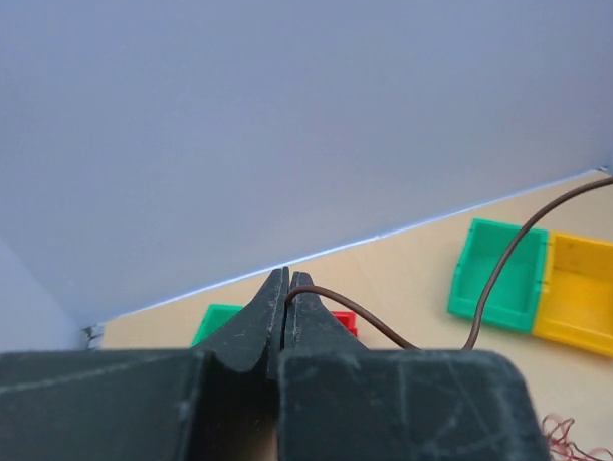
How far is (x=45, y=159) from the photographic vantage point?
1.863 ft

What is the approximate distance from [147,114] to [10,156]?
0.656 ft

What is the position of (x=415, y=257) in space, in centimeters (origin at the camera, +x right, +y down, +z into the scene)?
(21.1, 5.2, 75.9)

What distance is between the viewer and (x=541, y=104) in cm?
73.7

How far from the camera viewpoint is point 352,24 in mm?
569

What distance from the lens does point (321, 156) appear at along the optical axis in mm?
684

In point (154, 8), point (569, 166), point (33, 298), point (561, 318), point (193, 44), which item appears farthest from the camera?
point (569, 166)

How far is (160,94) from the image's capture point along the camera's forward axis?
0.557 meters

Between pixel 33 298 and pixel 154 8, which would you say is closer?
pixel 154 8

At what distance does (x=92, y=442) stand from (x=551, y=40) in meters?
0.841

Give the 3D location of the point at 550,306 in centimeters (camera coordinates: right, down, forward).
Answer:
(38.9, 12.1, 61.9)

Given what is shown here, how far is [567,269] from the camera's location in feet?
2.162

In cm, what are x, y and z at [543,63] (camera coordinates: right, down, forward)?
(41.7, -29.3, 68.8)

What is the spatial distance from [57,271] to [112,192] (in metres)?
0.191

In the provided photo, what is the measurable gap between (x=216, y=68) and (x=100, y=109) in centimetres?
17.1

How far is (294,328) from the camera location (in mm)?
89

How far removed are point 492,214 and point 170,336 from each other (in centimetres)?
68.2

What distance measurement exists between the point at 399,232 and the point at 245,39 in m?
0.475

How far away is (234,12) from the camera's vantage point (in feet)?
1.712

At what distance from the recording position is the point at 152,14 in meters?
0.500

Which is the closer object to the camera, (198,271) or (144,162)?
(144,162)

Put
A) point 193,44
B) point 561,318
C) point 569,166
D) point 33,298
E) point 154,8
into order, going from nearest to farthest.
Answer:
point 154,8 → point 193,44 → point 561,318 → point 33,298 → point 569,166

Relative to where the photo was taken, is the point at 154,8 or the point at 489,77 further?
the point at 489,77
